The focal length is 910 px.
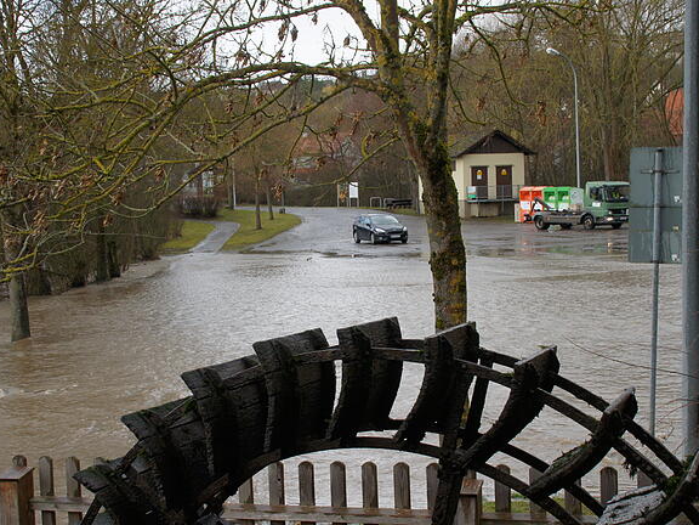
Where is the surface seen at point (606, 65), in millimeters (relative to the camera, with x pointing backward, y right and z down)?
(-46488, 13103, -10067)

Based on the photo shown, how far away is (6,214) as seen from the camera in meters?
19.2

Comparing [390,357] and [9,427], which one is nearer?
[390,357]

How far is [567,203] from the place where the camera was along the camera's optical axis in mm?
45511

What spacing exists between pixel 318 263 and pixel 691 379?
28.4 meters

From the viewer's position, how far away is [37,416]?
12782 mm

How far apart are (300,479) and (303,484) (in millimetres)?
51

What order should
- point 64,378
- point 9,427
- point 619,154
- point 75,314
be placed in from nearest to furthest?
point 9,427, point 64,378, point 75,314, point 619,154

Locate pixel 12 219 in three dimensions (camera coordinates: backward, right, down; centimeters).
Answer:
(-1942, -713, -91)

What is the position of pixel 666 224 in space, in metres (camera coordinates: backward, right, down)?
(-8.24, 2.87, -0.35)

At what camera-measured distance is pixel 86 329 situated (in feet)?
68.9

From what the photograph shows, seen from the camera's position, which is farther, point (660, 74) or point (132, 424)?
point (660, 74)

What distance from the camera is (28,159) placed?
10.8 m

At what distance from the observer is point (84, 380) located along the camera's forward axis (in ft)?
49.4

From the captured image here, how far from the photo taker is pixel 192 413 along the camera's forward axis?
4.46m

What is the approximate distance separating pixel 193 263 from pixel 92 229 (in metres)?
8.11

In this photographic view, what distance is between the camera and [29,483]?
19.4 feet

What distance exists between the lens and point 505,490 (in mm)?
5486

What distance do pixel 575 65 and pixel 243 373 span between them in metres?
46.4

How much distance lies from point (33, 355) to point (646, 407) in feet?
39.9

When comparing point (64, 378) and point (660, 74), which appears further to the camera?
point (660, 74)

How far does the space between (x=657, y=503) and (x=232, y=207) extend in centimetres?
7512

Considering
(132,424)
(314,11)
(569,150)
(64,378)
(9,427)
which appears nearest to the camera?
(132,424)
